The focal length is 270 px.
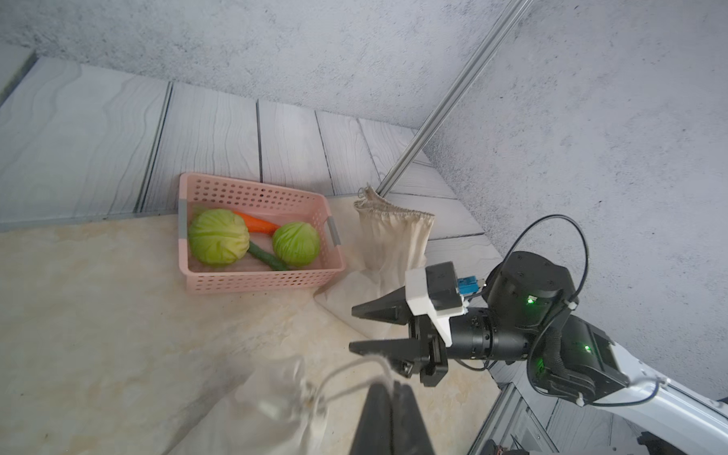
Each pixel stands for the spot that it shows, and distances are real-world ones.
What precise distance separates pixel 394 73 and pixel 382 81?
3.2 cm

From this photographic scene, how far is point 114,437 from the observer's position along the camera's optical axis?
346 millimetres

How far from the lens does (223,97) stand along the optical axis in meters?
0.48

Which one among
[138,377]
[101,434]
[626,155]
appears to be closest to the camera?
[101,434]

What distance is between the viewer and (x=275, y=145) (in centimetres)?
59.6

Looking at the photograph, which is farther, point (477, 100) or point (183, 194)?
point (477, 100)

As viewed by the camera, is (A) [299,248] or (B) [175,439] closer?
(B) [175,439]

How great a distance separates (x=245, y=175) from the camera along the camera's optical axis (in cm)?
60.0

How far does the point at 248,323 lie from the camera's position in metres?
0.50

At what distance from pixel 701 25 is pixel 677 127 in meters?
0.16

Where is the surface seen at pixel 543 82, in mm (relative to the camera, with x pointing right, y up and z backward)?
(449, 336, -658)

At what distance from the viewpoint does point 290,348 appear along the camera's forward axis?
1.672 feet

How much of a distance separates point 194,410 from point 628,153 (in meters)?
0.91

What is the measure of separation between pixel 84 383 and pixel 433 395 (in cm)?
60.3

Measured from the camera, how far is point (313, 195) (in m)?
0.66

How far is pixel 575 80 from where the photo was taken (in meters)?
0.61

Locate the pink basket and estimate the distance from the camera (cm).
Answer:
(257,280), 50.2 cm

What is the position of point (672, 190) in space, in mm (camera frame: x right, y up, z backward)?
(619, 71, -505)
